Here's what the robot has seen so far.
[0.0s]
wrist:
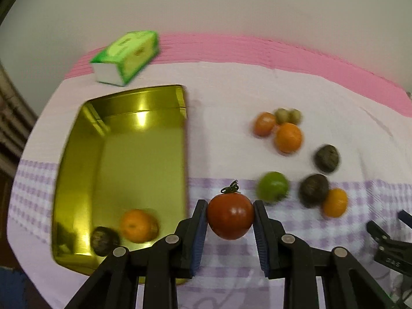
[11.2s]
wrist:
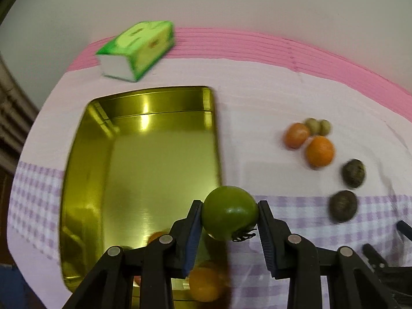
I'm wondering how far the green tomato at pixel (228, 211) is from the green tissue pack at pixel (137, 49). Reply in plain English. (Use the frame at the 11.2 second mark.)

distance from the green tissue pack at pixel (137, 49) to the green tomato at pixel (228, 211) is roughly 28.1 cm

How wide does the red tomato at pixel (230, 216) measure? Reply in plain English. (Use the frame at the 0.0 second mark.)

The width across the red tomato at pixel (230, 216) works out to 3.0 cm.

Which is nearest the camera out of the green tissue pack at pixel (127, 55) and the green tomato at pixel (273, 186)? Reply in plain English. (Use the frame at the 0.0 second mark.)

Of the green tissue pack at pixel (127, 55) and the green tomato at pixel (273, 186), the one in front from the camera's view is the green tomato.

